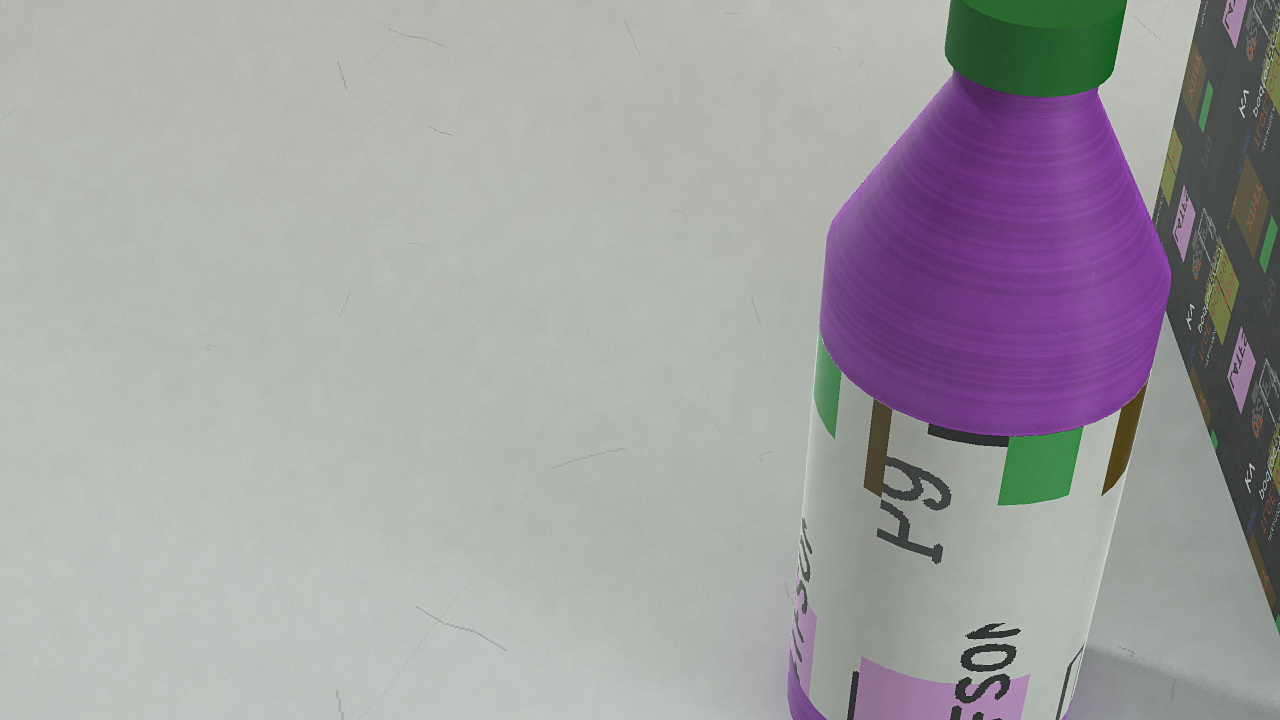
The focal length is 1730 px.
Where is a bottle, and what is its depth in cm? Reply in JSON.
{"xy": [977, 385], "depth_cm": 31.5}
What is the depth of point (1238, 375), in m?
0.47
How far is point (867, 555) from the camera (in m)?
0.35
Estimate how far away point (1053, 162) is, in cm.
30.5
